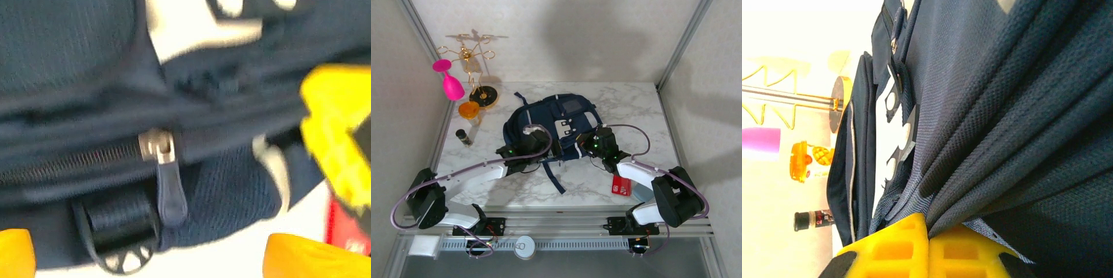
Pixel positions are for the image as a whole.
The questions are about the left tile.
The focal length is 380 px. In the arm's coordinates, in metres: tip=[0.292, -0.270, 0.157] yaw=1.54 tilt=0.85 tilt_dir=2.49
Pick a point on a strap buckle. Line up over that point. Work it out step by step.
Strap buckle: at (126, 233)
Spot straight below the gripper: (46, 224)
Gap right in the picture ≈ 0.030 m
Gap up in the picture ≈ -0.004 m
Picture right, in the arm's axes = (cos(yaw), sin(yaw)) = (cos(1.54), sin(1.54)) = (0.031, 1.000)
Picture up, in the arm's axes = (-sin(yaw), cos(yaw)) = (-1.000, 0.031)
Move = gap right · picture right + gap up · picture up = 0.030 · (0.031, 1.000) + (-0.004) · (-1.000, 0.031) = (0.005, 0.030) m
Goal = tip + move = (0.292, -0.270) + (0.005, 0.030) = (0.297, -0.240) m
Distance to move = √(0.005² + 0.030²) = 0.030 m
Lined up before the move (within 0.02 m)? 0.030 ≥ 0.02, so no
